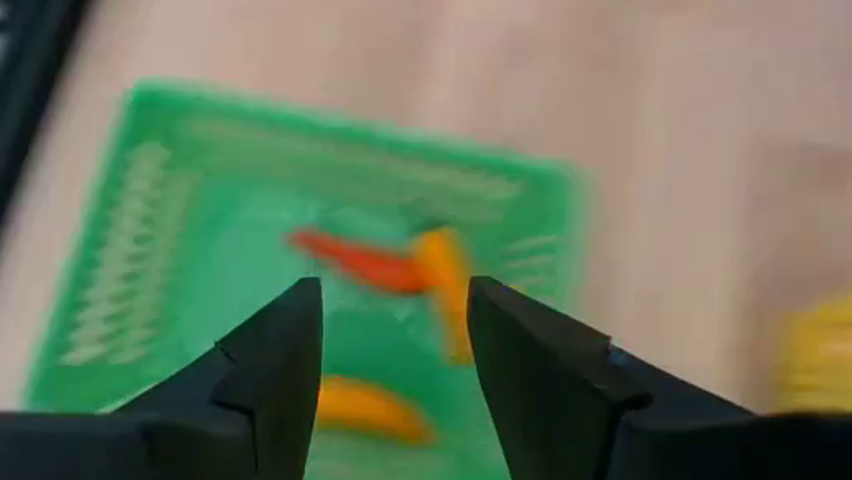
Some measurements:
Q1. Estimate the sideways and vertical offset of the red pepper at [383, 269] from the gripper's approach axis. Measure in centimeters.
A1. right 0.3, then down 3.5

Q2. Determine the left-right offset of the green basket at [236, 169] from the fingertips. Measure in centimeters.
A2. left 5.6

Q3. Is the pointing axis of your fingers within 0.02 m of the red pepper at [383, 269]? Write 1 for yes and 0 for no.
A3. 0

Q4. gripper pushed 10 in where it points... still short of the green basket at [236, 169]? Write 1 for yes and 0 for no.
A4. 0

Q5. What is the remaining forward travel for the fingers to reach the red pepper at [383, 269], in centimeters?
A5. 9.3

